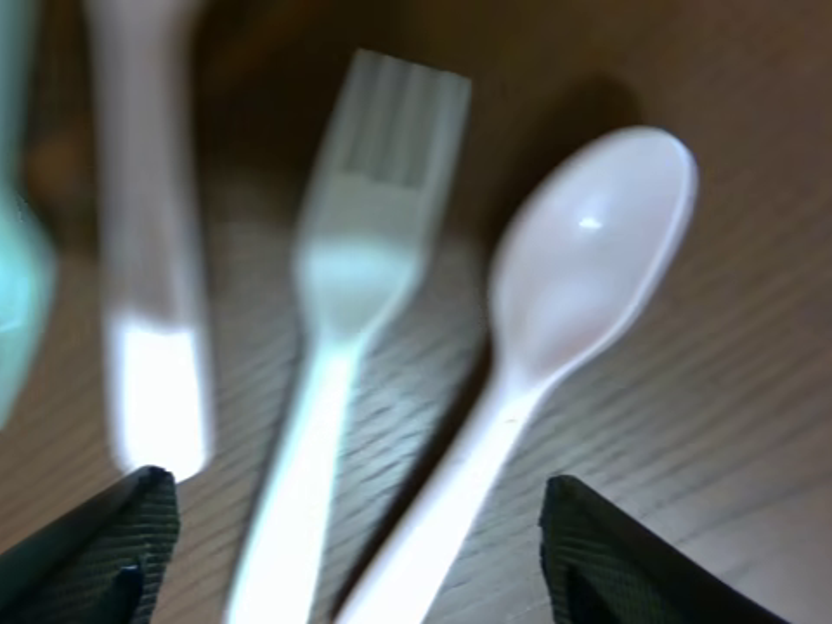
Question: Is the white spoon located at (590, 243) within 30 mm of the gripper's line of approach? (yes/no)
Answer: No.

Question: distance camera the handle located at (281, 557)
Answer: 154 mm.

Question: Vertically, in the gripper's view, how far is the handle located at (281, 557) from the jaws' center line?
Answer: 55 mm down.

Question: Which direction, left or right, aligns the end effector with the handle located at (281, 557)?
Answer: Left.

Question: Robot, how far forward along the tool axis is the white spoon located at (590, 243) from your fingertips?
Answer: 46 mm.

